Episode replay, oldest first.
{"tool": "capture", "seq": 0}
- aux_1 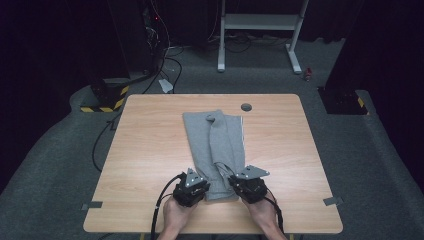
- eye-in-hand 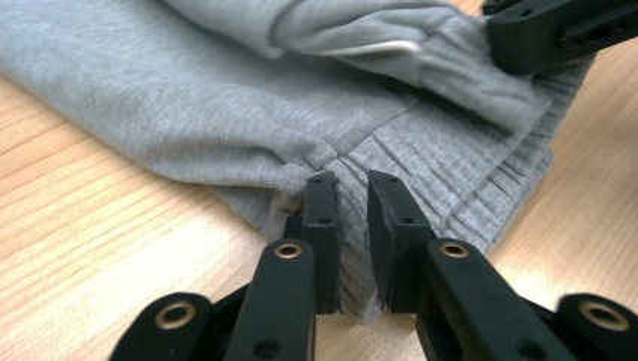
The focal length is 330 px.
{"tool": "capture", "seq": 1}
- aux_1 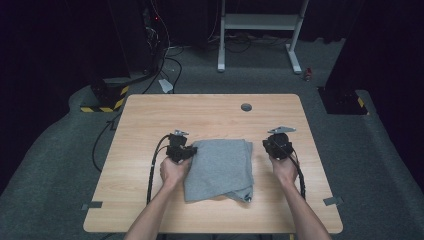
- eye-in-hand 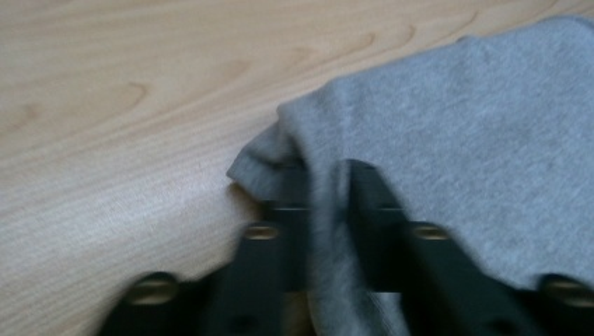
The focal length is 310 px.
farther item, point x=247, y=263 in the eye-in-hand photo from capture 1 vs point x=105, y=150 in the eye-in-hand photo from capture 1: Point x=105, y=150 in the eye-in-hand photo from capture 1
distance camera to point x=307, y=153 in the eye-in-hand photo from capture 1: 0.097 meters
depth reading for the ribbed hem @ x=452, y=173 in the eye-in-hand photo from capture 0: 0.121 meters
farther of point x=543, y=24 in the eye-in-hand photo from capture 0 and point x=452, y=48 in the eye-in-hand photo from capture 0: Point x=452, y=48 in the eye-in-hand photo from capture 0
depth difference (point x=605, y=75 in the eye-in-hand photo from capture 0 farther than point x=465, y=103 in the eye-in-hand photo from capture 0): 0.067 meters
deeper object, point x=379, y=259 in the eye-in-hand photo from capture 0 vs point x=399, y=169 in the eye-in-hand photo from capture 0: Point x=399, y=169 in the eye-in-hand photo from capture 0
